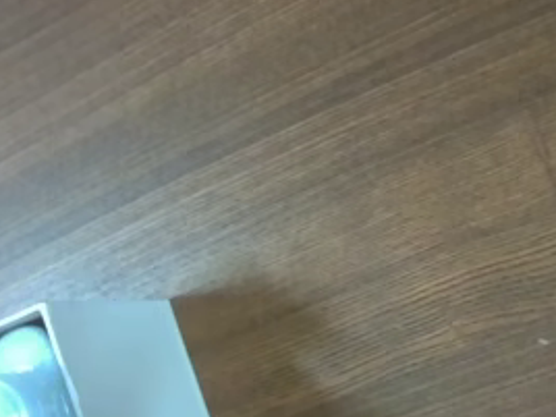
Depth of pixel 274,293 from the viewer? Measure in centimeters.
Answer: 39 centimeters.
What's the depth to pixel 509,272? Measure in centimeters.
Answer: 34 centimeters.
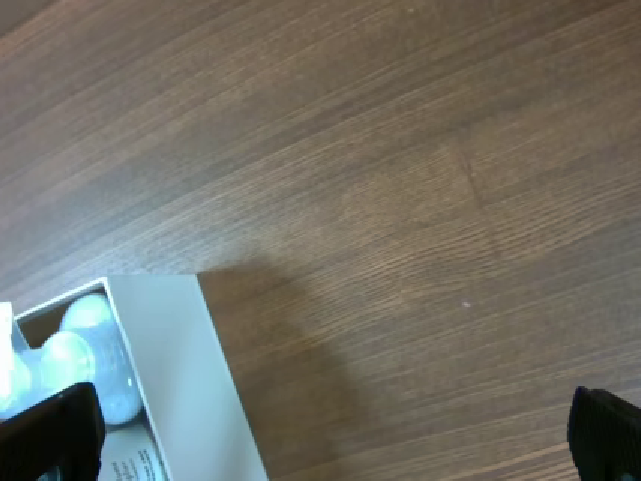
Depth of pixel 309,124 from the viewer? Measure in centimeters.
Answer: 38 centimeters.
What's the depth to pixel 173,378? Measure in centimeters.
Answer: 33 centimeters.
